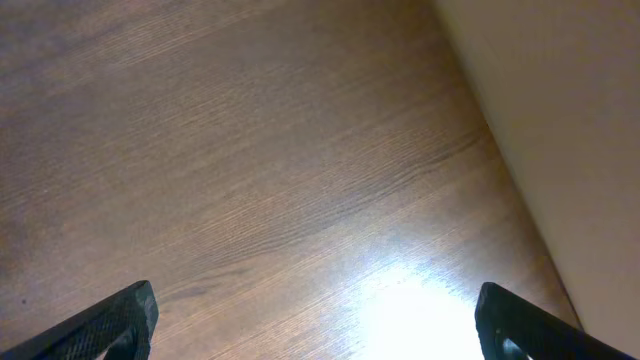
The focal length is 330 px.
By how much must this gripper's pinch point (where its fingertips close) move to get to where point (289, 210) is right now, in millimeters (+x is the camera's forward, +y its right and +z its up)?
(300, -33, -3)

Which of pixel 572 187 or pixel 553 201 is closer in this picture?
pixel 572 187

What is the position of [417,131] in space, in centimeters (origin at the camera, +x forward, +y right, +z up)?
(42.5, 13.2, 6.2)

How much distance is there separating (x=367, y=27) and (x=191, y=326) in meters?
0.42

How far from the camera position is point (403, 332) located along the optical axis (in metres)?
0.41

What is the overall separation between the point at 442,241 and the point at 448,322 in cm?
10.6

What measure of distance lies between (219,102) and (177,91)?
49 mm

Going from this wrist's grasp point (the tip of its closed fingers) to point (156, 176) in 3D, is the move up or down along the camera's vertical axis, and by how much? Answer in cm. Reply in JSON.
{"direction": "up", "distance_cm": 3.8}

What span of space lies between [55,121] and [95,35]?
0.11 meters

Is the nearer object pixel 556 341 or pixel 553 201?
pixel 556 341

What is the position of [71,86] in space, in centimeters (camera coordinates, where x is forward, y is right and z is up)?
(36.2, -27.7, 10.4)

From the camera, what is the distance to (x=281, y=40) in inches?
15.82

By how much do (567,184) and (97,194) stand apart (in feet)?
1.76

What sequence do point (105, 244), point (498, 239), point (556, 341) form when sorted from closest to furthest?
point (556, 341)
point (105, 244)
point (498, 239)

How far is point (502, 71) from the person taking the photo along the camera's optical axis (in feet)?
1.28

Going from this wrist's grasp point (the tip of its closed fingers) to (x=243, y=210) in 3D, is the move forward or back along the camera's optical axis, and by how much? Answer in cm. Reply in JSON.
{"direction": "forward", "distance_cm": 29.1}

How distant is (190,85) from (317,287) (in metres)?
0.29

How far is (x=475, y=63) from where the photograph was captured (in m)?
0.42

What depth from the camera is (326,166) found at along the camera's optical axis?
15.92 inches

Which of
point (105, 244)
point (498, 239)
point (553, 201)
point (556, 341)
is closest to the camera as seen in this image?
point (556, 341)

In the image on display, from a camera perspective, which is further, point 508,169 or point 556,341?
point 508,169

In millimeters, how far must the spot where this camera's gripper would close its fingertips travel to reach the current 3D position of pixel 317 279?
314

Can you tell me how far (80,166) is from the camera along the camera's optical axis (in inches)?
14.17

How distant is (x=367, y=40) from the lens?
16.51 inches

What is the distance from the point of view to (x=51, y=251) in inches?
13.85

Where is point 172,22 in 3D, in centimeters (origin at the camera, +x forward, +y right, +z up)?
(38.2, -17.1, 18.6)

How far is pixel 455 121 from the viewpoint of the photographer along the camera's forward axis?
1.425 feet
